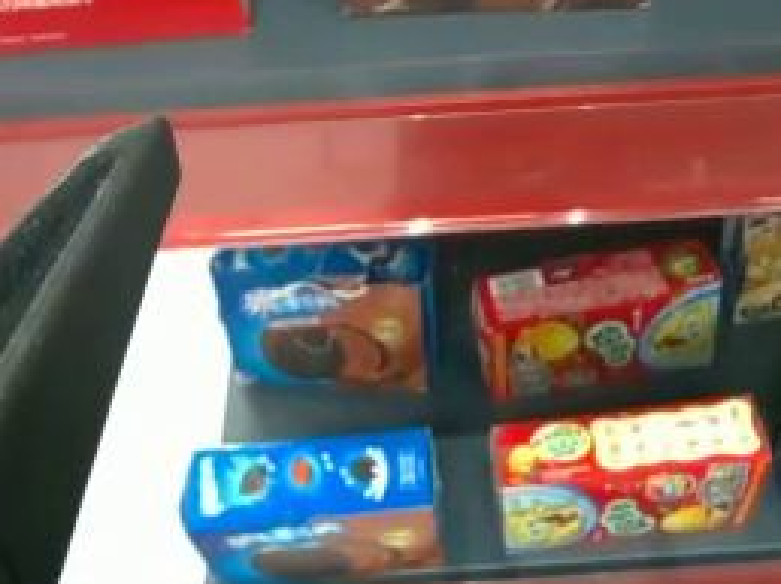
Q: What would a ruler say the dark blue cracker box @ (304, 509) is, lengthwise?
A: 0.120 metres.
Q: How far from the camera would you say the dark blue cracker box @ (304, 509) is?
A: 0.478 metres.
